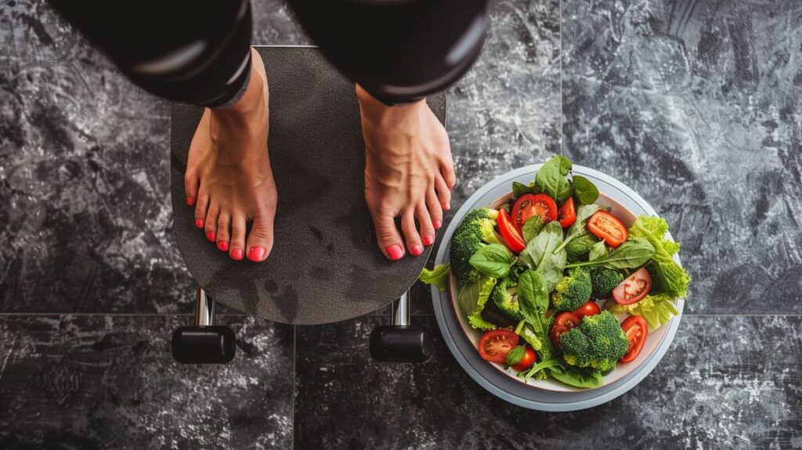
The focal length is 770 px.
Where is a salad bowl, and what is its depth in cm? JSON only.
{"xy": [506, 376], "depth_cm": 88.1}
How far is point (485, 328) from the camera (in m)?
0.843
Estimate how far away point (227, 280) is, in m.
0.754
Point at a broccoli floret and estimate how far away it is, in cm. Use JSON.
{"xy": [471, 241], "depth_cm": 81.2}
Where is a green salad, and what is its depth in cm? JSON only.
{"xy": [562, 279], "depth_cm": 80.6}
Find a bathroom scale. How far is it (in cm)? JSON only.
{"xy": [308, 205], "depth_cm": 75.9}
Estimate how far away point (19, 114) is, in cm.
100.0
